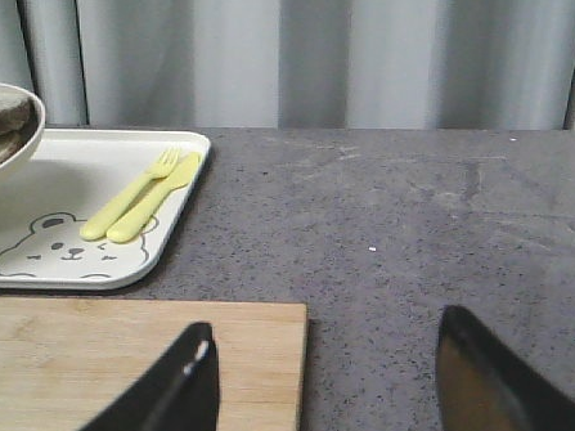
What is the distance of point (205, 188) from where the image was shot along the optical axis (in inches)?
23.19

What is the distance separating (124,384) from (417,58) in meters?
0.476

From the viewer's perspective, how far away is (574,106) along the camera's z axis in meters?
0.692

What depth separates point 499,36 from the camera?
0.669 m

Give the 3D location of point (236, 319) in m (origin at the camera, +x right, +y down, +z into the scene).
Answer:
(-0.032, 0.065, 0.401)

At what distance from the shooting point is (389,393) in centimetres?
36.8

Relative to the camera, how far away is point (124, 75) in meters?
0.728

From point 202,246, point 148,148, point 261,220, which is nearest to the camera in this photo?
point 202,246

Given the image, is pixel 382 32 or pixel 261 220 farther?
pixel 382 32

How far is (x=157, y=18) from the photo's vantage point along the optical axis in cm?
70.6

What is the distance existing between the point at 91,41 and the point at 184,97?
11.8 centimetres

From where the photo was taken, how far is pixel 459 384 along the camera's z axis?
90 millimetres

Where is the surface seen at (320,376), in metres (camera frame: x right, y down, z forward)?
(0.020, 0.095, 0.381)

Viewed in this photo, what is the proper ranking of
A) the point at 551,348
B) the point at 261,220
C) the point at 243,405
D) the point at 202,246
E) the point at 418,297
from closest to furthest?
the point at 243,405, the point at 551,348, the point at 418,297, the point at 202,246, the point at 261,220

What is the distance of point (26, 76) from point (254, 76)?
0.833ft

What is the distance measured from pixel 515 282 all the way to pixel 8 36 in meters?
0.574

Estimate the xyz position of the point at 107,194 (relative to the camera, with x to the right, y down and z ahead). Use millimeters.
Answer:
(-160, -19, 576)

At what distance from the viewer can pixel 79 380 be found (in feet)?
1.192

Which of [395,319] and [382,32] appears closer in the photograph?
[395,319]

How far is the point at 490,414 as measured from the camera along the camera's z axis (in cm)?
8.0

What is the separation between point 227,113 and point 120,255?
1.014 feet

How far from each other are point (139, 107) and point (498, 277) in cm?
47.7

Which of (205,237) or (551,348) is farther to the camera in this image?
(205,237)
